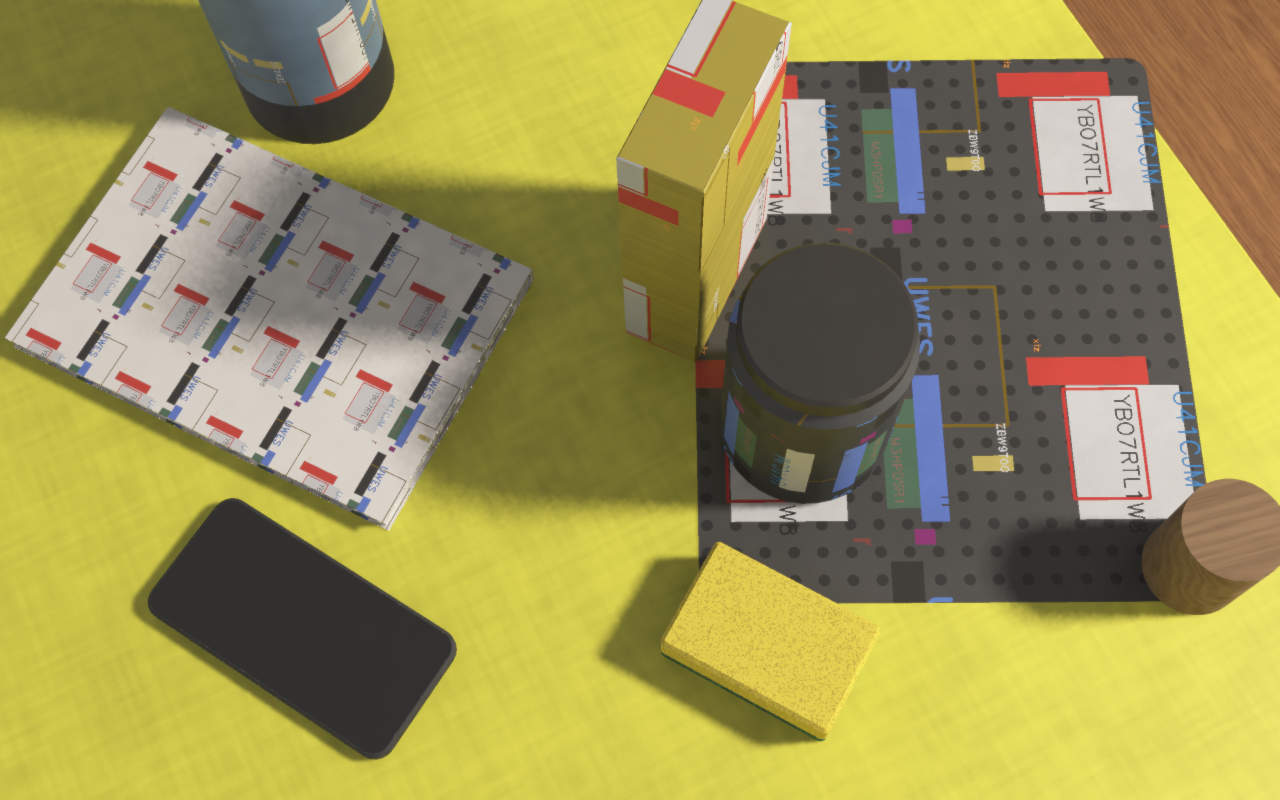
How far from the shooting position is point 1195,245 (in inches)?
33.26

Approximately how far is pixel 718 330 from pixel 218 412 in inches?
10.49

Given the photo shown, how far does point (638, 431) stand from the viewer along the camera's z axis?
0.810 meters

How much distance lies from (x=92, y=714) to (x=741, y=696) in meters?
0.319

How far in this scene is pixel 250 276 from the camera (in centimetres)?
83.2

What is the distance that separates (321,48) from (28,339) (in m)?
0.220

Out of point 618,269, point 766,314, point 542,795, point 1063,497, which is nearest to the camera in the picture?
point 766,314

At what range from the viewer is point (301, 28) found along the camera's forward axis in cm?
77.9

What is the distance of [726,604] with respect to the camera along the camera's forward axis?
74.8 centimetres

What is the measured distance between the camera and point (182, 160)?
2.819 feet

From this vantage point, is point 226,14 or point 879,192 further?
point 879,192

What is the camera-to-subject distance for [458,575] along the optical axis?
782 millimetres

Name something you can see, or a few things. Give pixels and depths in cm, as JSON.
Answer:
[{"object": "phone", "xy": [303, 627], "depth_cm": 76.5}, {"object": "book", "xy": [275, 314], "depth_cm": 82.3}]

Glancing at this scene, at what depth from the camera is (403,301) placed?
825 millimetres

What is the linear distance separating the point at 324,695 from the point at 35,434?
216 millimetres

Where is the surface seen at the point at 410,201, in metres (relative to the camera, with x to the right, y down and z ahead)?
(-0.128, -0.111, 0.862)

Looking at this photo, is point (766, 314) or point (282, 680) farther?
point (282, 680)

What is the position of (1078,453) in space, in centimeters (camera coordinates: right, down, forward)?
(22.7, 2.8, 80.1)
